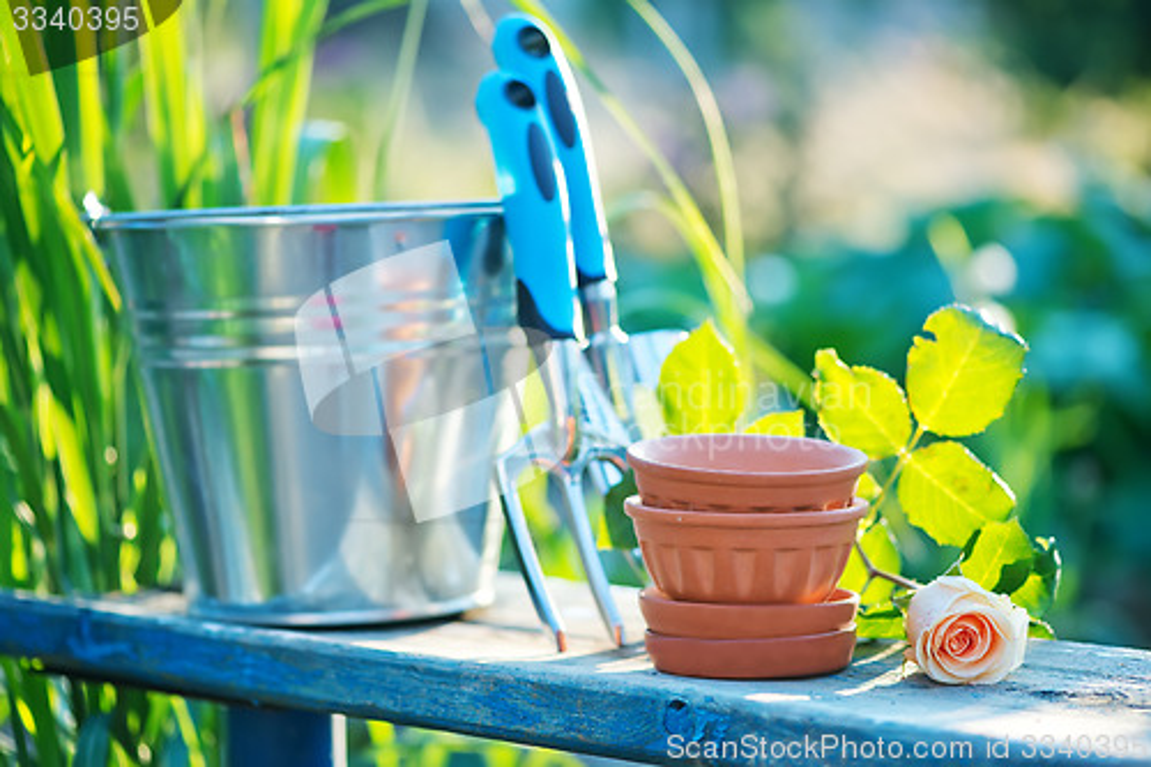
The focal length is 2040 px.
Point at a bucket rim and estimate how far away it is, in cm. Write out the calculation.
Position in the image: (293, 215)
Opposite edges: (90, 224), (500, 206)
Size in the image = √((500 - 90)² + (224 - 206)²) = 410 px
True size ≈ 18.8 cm
Depth = focal length × true size / size in the image = 2040 × 18.8 / 410 = 93.5 cm
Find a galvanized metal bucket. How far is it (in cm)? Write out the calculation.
Position in the image: (325, 401)
Opposite edges: (270, 208), (385, 618)
Size in the image = √((385 - 270)² + (618 - 208)²) = 426 px
True size ≈ 20.0 cm
Depth = focal length × true size / size in the image = 2040 × 20.0 / 426 = 95.8 cm
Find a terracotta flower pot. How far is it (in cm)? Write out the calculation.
Position in the image: (744, 473)
Opposite edges: (631, 466), (862, 473)
Size in the image = √((862 - 631)² + (473 - 466)²) = 231 px
True size ≈ 9.7 cm
Depth = focal length × true size / size in the image = 2040 × 9.7 / 231 = 85.7 cm
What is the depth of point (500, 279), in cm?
98.3
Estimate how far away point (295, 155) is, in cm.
116.1
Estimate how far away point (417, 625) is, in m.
0.982
